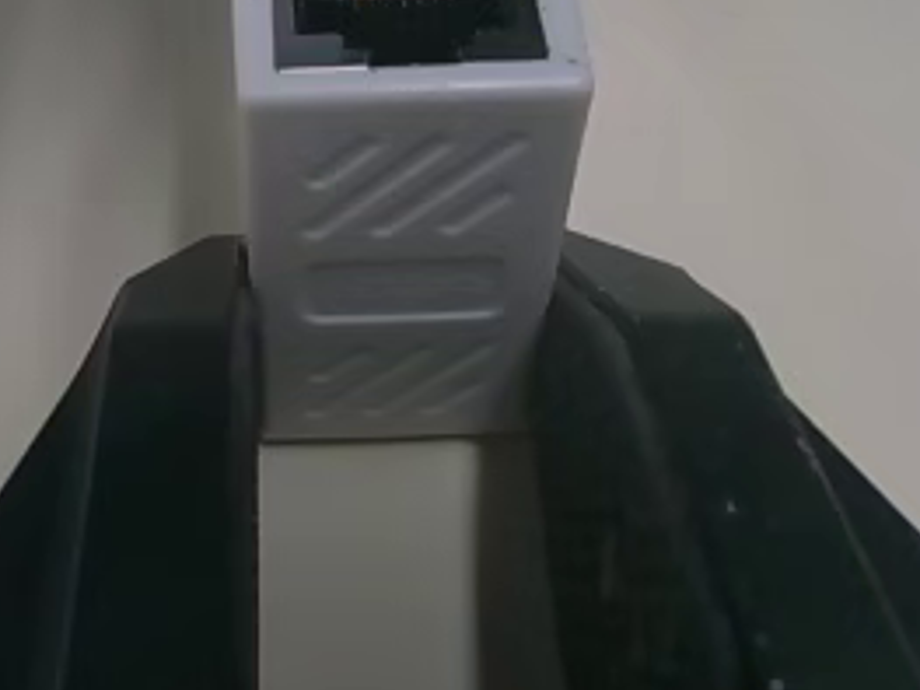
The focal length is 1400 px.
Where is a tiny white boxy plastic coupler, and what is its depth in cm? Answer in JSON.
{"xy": [411, 169], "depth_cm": 8.1}
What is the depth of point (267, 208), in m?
0.083
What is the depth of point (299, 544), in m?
0.095
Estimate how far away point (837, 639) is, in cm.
6.0
